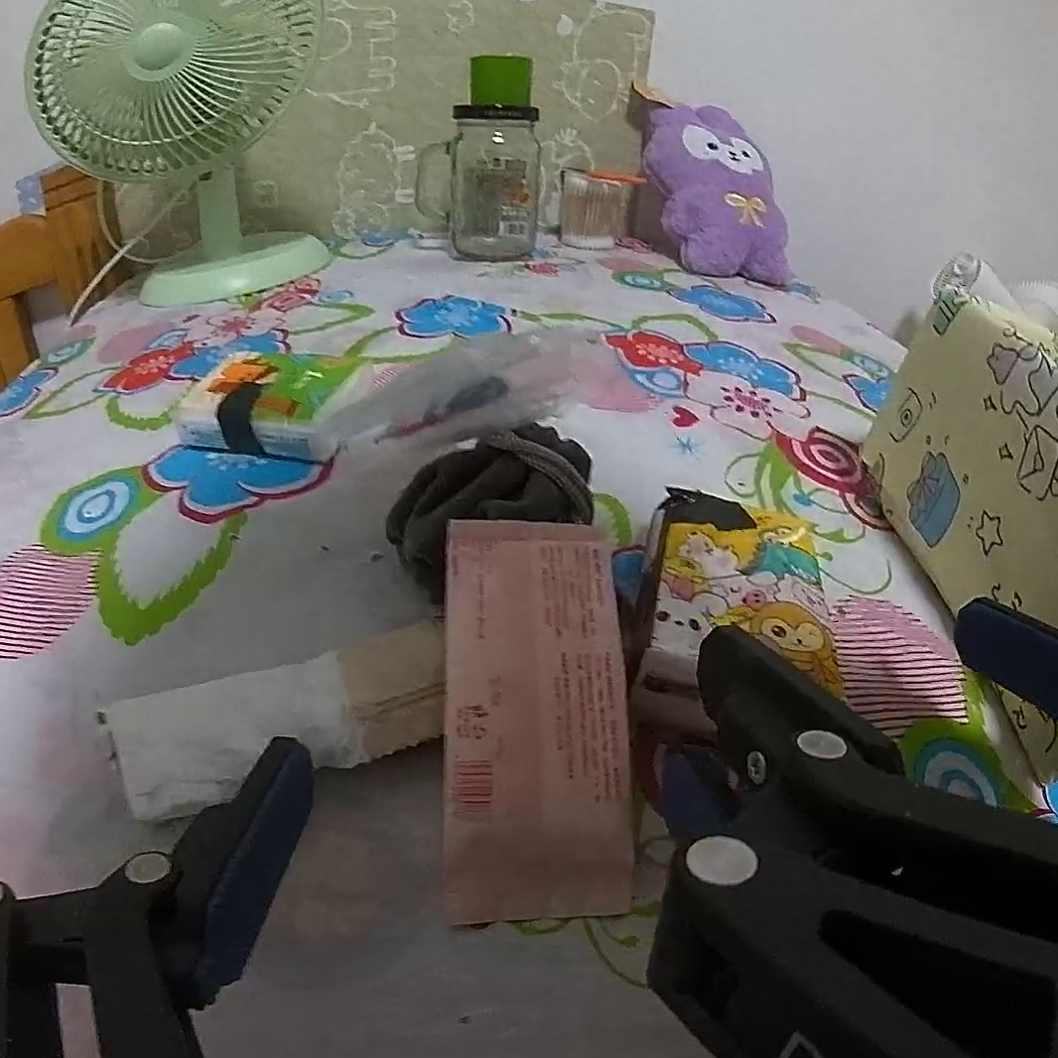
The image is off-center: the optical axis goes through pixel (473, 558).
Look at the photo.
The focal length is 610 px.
Express the location of the small cup relative to the camera as a 3D vector in mm, with the axes being x right, y down, z forward.
(104, -362, 494)
Estimate where the white wrapped roll is relative to the camera in 3D, returning x, y, z in mm with axes x right, y down, z forward.
(-53, 33, 124)
Measured from the camera, what are the coordinates of the purple plush along x right, y down, z forward? Please use mm.
(221, -366, 448)
What is the position of the pink paper packet expressed in the camera frame? Axes: x right, y down, z forward. Answer in mm.
(9, 27, 126)
With the camera at the origin and axes x right, y down, z forward, what are the coordinates of the green-white pack in mm?
(-83, -73, 220)
